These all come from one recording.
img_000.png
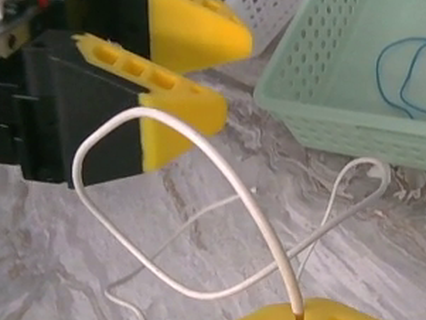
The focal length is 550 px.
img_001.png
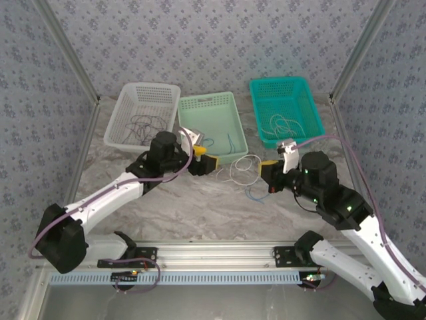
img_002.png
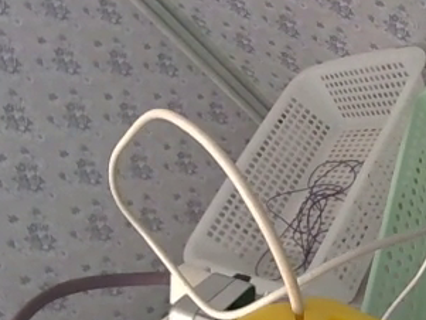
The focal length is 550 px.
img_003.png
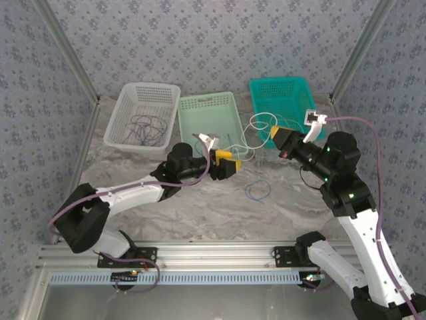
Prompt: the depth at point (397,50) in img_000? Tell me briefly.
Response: Estimated at 49.6 centimetres.

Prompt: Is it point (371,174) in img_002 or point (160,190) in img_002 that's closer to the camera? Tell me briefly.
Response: Point (371,174) in img_002, it seems.

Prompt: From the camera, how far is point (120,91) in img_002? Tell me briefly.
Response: Maybe 92.7 centimetres.

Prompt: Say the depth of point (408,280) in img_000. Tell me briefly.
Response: 38.6 centimetres, roughly.

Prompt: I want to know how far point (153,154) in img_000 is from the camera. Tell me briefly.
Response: Close to 22.0 centimetres.

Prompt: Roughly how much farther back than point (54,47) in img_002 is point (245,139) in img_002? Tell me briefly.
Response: Something like 18.6 centimetres.

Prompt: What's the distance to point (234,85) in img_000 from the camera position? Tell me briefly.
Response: It's 57.9 centimetres away.

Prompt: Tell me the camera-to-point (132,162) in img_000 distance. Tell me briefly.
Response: Estimated at 22.3 centimetres.

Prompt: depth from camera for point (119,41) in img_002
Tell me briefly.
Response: It's roughly 93.1 centimetres from the lens.

